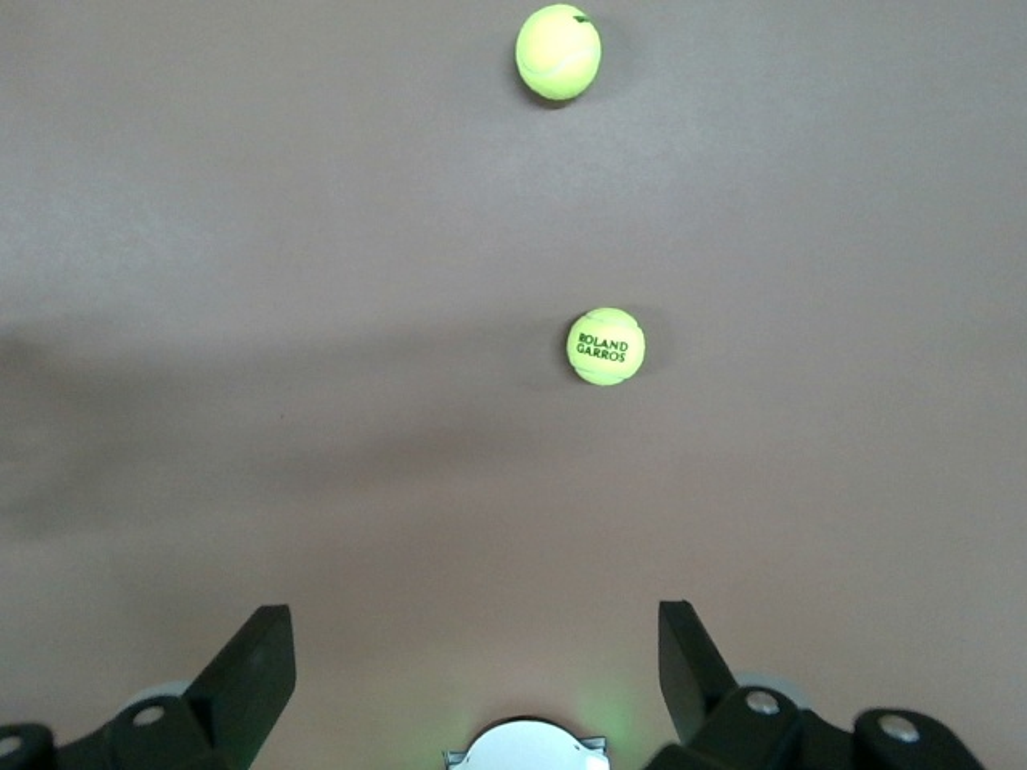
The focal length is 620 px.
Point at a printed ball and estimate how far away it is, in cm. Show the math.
Pixel: (604, 347)
Endpoints: (565, 347), (645, 347)
Size in pixels = 645 − 565 = 80 px
Physical size ≈ 6.9 cm
Depth = focal length × physical size / size in pixels = 620 × 6.9 / 80 = 53.5 cm
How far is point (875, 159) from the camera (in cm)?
53.9
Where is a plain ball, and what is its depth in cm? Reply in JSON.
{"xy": [559, 52], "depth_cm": 47.7}
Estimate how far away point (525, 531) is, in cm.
63.8
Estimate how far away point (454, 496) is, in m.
0.629
